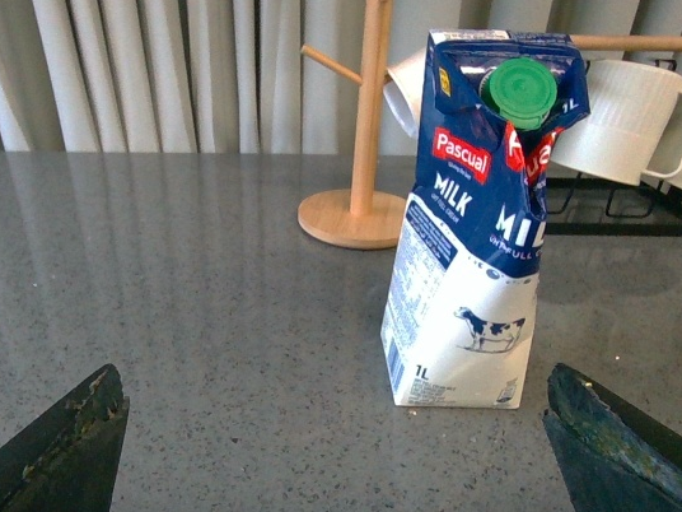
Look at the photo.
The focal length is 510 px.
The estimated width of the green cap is 3.0 cm.
